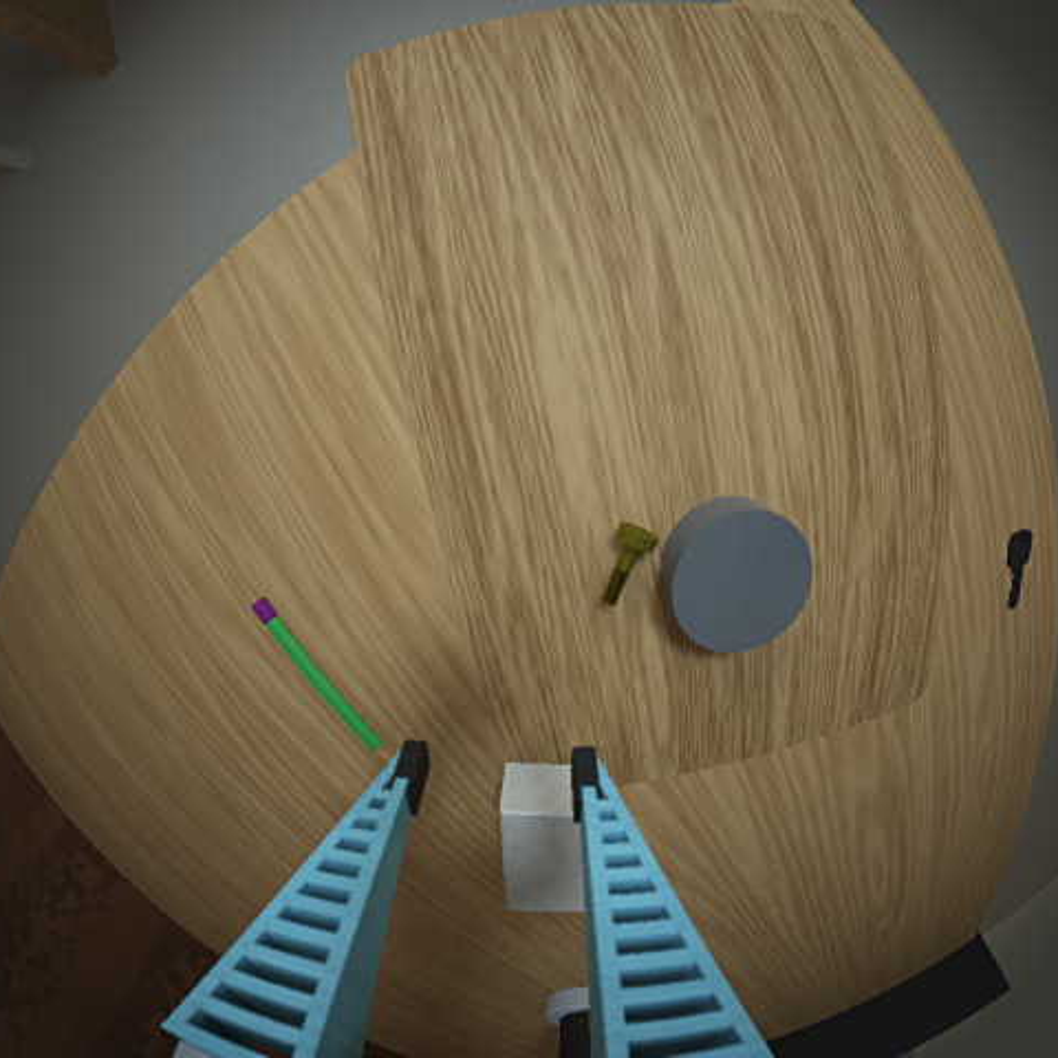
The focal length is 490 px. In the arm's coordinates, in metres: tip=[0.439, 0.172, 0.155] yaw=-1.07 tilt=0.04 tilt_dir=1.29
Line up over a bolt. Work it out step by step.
Bolt: at (627, 558)
Where the gripper would land: (518, 635)
Error right in the image ≈ 0.038 m
Error up in the image ≈ 0.035 m
Image right, in the arm's axes = (cos(yaw), sin(yaw)) = (cos(-1.07), sin(-1.07)) = (0.480, -0.877)
Image up, in the arm's axes = (-sin(yaw), cos(yaw)) = (0.877, 0.480)
Move = error right * image right + error up * image up = 0.038 * (0.480, -0.877) + 0.035 * (0.877, 0.480) = (0.049, -0.017) m
New position = tip + move = (0.439, 0.172) + (0.049, -0.017) = (0.488, 0.155) m
Distance to move = sqrt(0.049^2 + (-0.017)^2) = 0.052 m
Lined up to begin with (within 0.02 m)? 0.052 >= 0.02, so no
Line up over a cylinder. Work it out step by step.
Cylinder: at (735, 574)
Where the gripper would land: (518, 635)
Error right in the image ≈ 0.072 m
Error up in the image ≈ 0.034 m
Image right, in the arm's axes = (cos(yaw), sin(yaw)) = (cos(-1.07), sin(-1.07)) = (0.480, -0.877)
Image up, in the arm's axes = (-sin(yaw), cos(yaw)) = (0.877, 0.480)
Move = error right * image right + error up * image up = 0.072 * (0.480, -0.877) + 0.034 * (0.877, 0.480) = (0.064, -0.047) m
New position = tip + move = (0.439, 0.172) + (0.064, -0.047) = (0.503, 0.125) m
Distance to move = sqrt(0.064^2 + (-0.047)^2) = 0.079 m
Lined up to begin with (within 0.02 m)? 0.079 >= 0.02, so no
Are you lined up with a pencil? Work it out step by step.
Pencil: at (318, 677)
Where the gripper would land: (518, 635)
Error right in the image ≈ -0.086 m
Error up in the image ≈ -0.024 m
Image right, in the arm's axes = (cos(yaw), sin(yaw)) = (cos(-1.07), sin(-1.07)) = (0.480, -0.877)
Image up, in the arm's axes = (-sin(yaw), cos(yaw)) = (0.877, 0.480)
Move = error right * image right + error up * image up = -0.086 * (0.480, -0.877) + (-0.024) * (0.877, 0.480) = (-0.062, 0.064) m
New position = tip + move = (0.439, 0.172) + (-0.062, 0.064) = (0.377, 0.236) m
Distance to move = sqrt((-0.062)^2 + 0.064^2) = 0.089 m
Lined up (within 0.02 m)? 0.089 >= 0.02, so no
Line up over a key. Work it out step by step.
Key: at (1017, 560)
Where the gripper would land: (518, 635)
Error right in the image ≈ 0.252 m
Error up in the image ≈ 0.032 m
Image right, in the arm's axes = (cos(yaw), sin(yaw)) = (cos(-1.07), sin(-1.07)) = (0.480, -0.877)
Image up, in the arm's axes = (-sin(yaw), cos(yaw)) = (0.877, 0.480)
Move = error right * image right + error up * image up = 0.252 * (0.480, -0.877) + 0.032 * (0.877, 0.480) = (0.149, -0.206) m
New position = tip + move = (0.439, 0.172) + (0.149, -0.206) = (0.588, -0.034) m
Distance to move = sqrt(0.149^2 + (-0.206)^2) = 0.254 m
Lined up to begin with (within 0.02 m)? 0.254 >= 0.02, so no
